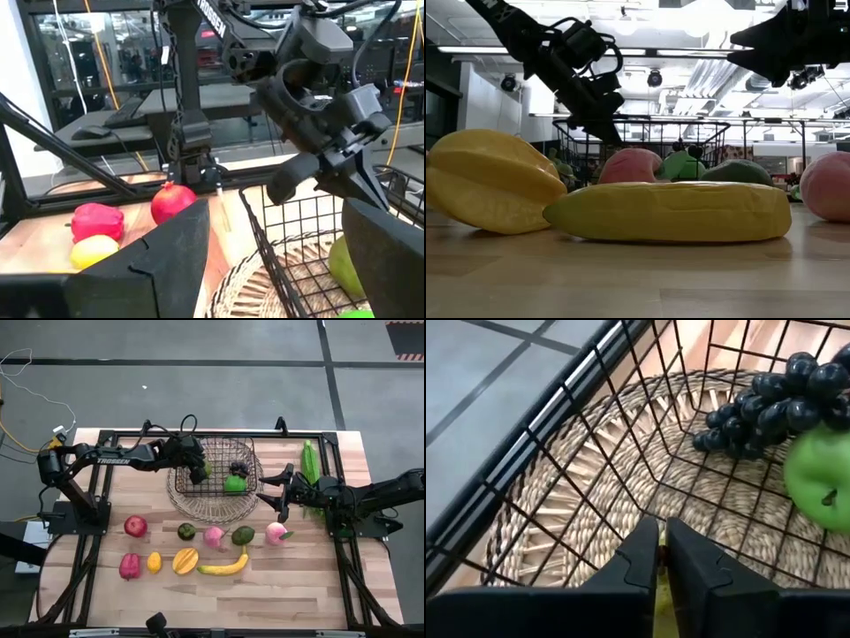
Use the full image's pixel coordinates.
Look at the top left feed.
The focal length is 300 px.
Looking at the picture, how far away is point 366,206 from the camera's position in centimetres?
9.2

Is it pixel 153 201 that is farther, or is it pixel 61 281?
pixel 153 201

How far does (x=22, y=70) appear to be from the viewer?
348.3 cm

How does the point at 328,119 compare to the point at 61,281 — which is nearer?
the point at 61,281

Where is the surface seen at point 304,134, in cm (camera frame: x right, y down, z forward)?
(10.9, -2.9, 34.3)

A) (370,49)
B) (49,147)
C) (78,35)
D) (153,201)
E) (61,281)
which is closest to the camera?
(61,281)

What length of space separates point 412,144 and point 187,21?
3538 millimetres

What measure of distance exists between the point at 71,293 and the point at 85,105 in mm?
3985

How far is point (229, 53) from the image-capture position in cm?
42.1

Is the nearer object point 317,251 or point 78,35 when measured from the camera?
point 317,251

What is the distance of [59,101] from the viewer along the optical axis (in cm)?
372.6

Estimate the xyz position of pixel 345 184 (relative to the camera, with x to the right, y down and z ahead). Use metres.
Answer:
(0.146, 0.029, 0.313)

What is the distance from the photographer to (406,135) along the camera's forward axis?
11.058 feet

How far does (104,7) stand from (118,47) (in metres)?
0.435

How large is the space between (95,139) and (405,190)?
0.899 meters

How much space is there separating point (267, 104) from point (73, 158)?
1.519 feet

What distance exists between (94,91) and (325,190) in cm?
376.6

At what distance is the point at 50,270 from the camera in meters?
0.494

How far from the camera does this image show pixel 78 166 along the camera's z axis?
666mm

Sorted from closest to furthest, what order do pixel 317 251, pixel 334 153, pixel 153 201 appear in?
pixel 334 153
pixel 317 251
pixel 153 201

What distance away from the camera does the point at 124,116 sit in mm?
1228

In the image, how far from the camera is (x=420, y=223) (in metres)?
0.458

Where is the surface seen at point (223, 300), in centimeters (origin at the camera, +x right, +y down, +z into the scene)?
(1.5, 17.7, 37.7)
